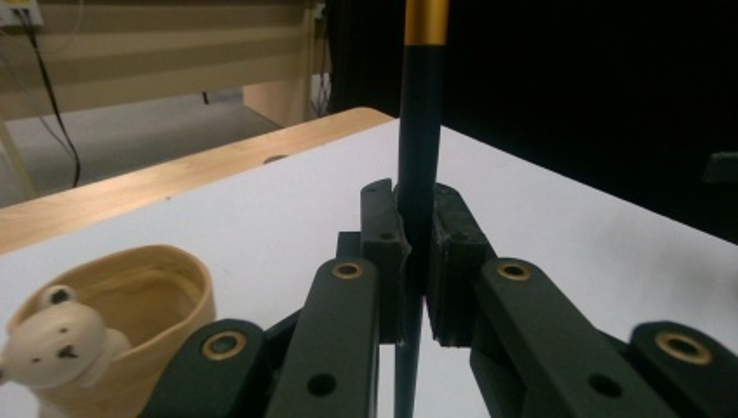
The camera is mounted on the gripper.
Is point (298, 281) further back in the scene than point (21, 115)?
Nope

If I'm looking through this camera, how far away is point (87, 91)? Roughly is fine.
Around 1260 millimetres.

Find the distance between point (33, 211) and point (526, 235). Roughly is fine.
Somewhere around 470 millimetres.

Guess how far point (33, 211) is from the lens. Roughly is fine.
About 348 millimetres from the camera.

